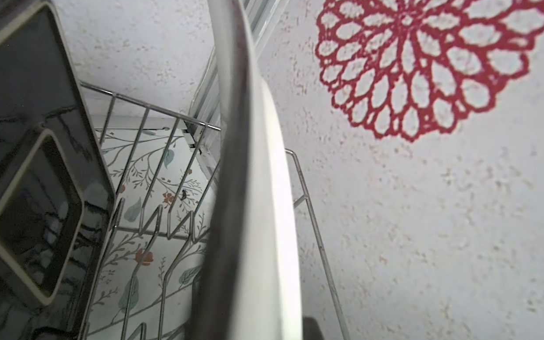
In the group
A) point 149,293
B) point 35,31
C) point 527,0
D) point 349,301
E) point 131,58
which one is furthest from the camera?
point 131,58

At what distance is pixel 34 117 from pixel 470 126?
29.4 centimetres

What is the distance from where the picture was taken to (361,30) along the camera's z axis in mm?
303

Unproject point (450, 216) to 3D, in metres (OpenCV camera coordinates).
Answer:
(0.160, 0.039, 0.259)

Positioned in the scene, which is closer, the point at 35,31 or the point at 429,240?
the point at 35,31

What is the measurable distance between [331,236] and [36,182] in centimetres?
28.6

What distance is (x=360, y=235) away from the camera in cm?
32.3

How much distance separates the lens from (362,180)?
0.32 metres

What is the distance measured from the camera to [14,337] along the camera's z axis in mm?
122

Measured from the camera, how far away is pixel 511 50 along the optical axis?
0.721 feet

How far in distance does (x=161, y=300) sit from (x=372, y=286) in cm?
21.4

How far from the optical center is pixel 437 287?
27.1cm

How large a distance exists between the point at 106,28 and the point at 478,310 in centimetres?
45.3

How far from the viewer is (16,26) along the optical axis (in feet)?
0.39

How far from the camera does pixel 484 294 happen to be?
0.24m

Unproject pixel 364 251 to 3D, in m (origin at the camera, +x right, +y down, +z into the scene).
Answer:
(0.102, 0.084, 0.322)

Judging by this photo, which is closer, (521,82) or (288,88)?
(521,82)

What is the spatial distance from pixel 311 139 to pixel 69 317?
0.901 ft

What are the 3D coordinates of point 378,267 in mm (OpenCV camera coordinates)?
(114, 97, 312)

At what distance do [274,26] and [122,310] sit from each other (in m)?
0.34

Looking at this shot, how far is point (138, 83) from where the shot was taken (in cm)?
40.3

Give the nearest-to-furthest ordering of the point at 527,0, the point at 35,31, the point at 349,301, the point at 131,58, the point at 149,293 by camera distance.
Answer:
1. the point at 35,31
2. the point at 527,0
3. the point at 149,293
4. the point at 349,301
5. the point at 131,58
